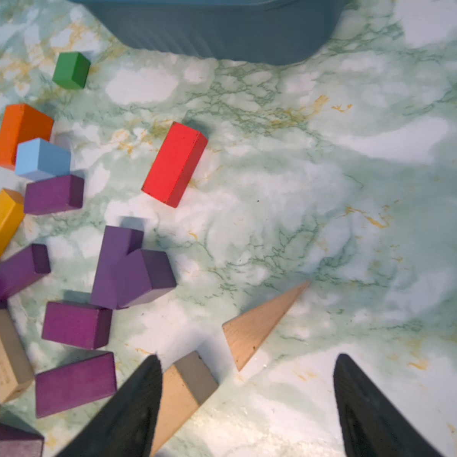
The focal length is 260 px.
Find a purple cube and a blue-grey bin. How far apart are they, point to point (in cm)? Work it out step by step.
Purple cube: pixel (57, 194), depth ~ 23.4 cm
Blue-grey bin: pixel (276, 32), depth ~ 16.5 cm
Difference across the image ~ 21.1 cm
Depth difference = 23.4 - 16.5 = 6.9 cm
Distance = sqrt(difference across the image**2 + depth difference**2) = sqrt(21.1**2 + 6.9**2) = 22.2 cm
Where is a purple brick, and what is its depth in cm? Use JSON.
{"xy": [80, 383], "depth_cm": 19.7}
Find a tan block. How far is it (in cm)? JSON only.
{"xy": [4, 354], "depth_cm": 22.3}
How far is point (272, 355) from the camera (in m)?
0.171
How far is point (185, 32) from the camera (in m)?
0.193
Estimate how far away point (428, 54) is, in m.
0.175
